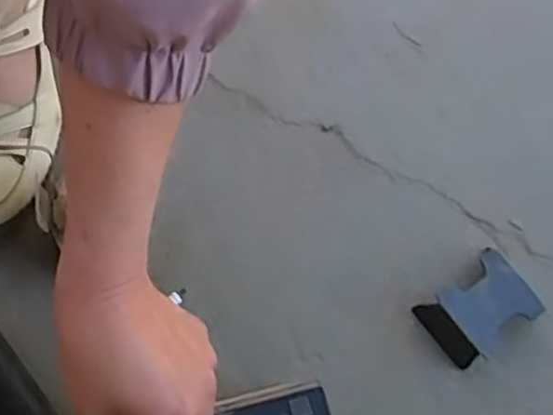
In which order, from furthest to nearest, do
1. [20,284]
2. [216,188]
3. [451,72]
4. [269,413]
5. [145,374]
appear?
1. [451,72]
2. [216,188]
3. [20,284]
4. [269,413]
5. [145,374]

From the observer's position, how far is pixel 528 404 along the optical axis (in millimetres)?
581

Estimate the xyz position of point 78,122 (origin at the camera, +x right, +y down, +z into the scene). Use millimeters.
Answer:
(-94, -40, 333)

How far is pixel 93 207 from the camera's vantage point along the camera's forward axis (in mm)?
343

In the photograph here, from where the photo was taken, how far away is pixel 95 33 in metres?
0.308

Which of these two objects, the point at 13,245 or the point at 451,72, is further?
the point at 451,72

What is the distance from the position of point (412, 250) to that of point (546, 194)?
0.420 ft

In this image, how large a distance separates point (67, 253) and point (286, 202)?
0.266 meters

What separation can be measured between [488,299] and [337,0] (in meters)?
0.272

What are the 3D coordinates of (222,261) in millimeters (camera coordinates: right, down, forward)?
(-42, 41, 564)

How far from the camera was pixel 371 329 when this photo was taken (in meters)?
0.575

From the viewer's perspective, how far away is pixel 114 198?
13.46 inches

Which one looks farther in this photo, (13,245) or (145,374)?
(13,245)

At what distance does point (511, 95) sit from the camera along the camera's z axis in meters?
0.653

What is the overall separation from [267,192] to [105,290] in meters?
0.255

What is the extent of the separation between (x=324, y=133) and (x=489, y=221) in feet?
0.487

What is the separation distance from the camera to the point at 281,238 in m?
0.584

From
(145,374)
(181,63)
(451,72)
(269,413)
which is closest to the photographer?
(181,63)

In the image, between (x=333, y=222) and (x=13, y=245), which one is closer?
(x=13, y=245)

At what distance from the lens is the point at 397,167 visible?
609 millimetres

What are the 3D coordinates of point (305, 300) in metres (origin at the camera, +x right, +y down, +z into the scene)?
(0.021, 0.071, 0.573)

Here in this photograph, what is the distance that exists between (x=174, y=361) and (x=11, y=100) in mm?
250

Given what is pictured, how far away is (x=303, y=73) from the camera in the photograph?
0.610 metres
